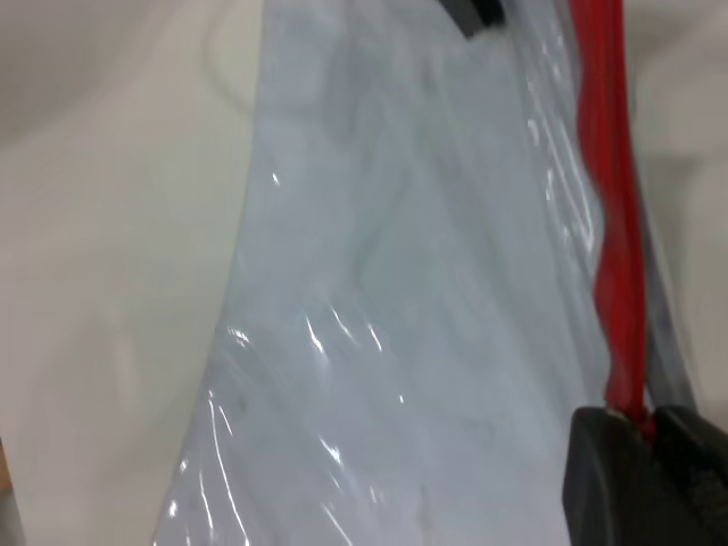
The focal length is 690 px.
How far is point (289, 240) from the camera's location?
0.288 meters

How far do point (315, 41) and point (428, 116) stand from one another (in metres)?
0.069

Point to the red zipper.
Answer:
(610, 193)

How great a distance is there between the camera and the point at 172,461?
0.289 m

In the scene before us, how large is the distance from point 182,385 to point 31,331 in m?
0.096

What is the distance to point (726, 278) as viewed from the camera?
21.8 cm

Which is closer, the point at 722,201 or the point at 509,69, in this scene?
the point at 722,201

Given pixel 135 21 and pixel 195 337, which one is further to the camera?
pixel 135 21

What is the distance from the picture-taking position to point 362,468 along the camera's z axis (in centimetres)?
25.3

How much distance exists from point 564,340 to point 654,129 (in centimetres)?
7.8

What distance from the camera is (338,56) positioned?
0.975 feet

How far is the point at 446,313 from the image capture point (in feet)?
0.830

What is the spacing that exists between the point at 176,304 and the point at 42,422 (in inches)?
3.43

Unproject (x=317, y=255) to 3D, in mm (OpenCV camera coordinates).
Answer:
(-16, -10, 281)

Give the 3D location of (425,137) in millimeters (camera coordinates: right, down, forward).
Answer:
(27, -56, 271)

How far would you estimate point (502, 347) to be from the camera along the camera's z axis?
24.1cm

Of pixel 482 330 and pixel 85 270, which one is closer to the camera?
pixel 482 330

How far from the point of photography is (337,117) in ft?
0.955
